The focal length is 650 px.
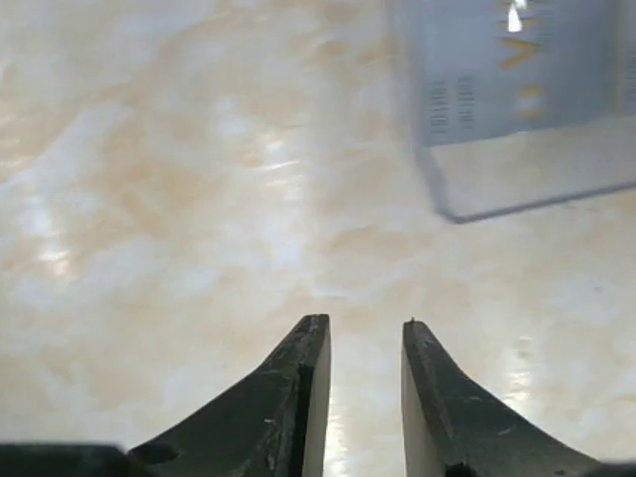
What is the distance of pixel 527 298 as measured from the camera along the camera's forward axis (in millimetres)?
270

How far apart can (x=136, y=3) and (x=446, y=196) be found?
12.6 cm

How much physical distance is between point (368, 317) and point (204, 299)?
0.07 meters

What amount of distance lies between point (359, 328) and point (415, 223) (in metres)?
0.05

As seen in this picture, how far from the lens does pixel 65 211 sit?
23.4 centimetres

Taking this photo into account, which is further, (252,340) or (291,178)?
(252,340)

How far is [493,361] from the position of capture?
284mm

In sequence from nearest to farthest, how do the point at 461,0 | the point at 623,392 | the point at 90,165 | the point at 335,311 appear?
the point at 461,0, the point at 90,165, the point at 335,311, the point at 623,392

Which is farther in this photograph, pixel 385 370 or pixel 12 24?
pixel 385 370

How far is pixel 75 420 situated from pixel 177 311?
0.230 ft

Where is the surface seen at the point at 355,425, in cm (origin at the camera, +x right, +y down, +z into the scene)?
(1.7, 8.6, 29.4)

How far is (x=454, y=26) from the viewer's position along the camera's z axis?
204mm

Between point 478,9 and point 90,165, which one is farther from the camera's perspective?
point 90,165

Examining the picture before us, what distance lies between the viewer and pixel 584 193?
0.820ft

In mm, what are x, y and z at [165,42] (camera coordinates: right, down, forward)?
(-48, -62, 211)

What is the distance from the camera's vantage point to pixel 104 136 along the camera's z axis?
0.734 ft

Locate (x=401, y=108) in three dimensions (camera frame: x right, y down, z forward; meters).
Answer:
(0.030, -0.046, 0.227)

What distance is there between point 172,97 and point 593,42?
5.55 inches

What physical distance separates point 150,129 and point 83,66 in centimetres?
2.8

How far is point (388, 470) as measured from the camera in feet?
1.01

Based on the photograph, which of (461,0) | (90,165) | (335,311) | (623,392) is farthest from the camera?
(623,392)

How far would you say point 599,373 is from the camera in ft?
0.97

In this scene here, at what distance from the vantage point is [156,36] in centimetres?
21.0
